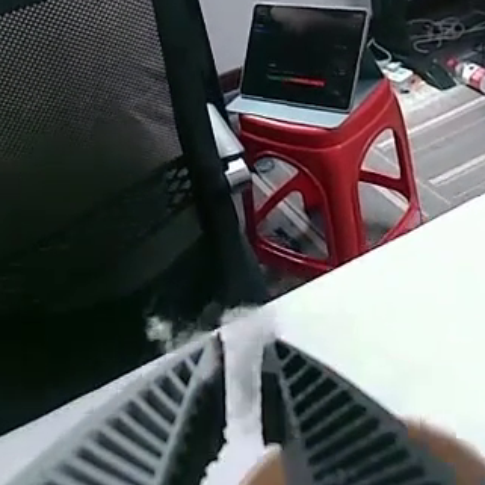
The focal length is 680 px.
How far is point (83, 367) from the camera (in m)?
0.80
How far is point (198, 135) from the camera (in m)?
0.73
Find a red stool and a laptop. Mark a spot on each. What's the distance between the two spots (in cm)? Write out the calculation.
Red stool: pixel (325, 156), depth ≈ 121.6 cm
Laptop: pixel (308, 68), depth ≈ 125.8 cm
Gap in the image plane ≈ 16.8 cm
Depth gap = 125.8 - 121.6 = 4.2 cm
Total distance = √(gap in the image plane² + depth gap²) = √(16.8² + 4.2²) = 17.3 cm
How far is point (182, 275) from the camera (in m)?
0.83
